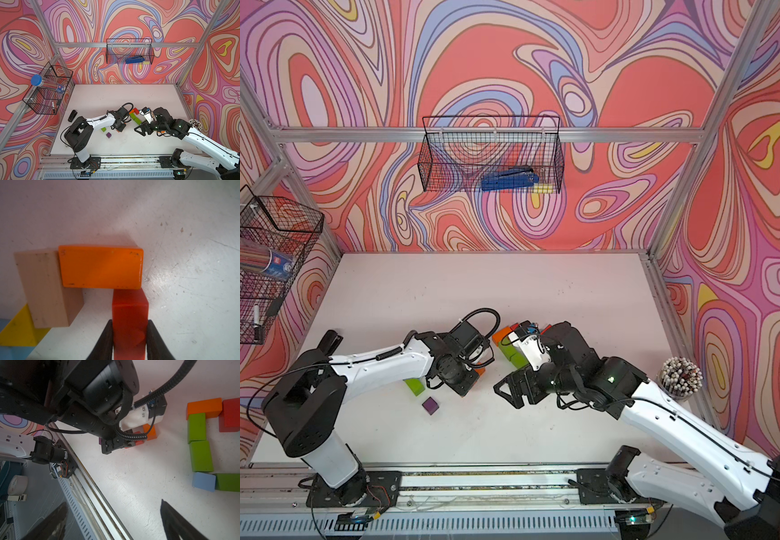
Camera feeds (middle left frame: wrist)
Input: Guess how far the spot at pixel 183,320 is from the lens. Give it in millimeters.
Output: About 115 mm.
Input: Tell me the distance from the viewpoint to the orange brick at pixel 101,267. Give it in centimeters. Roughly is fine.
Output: About 7 cm from the camera.
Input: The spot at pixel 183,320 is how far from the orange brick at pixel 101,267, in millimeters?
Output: 114 mm or so.
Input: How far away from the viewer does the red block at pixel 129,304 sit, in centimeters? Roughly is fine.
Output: That's 8 cm.
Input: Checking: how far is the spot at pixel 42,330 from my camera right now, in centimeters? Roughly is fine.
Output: Roughly 10 cm.
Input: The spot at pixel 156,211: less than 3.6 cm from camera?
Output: Nope
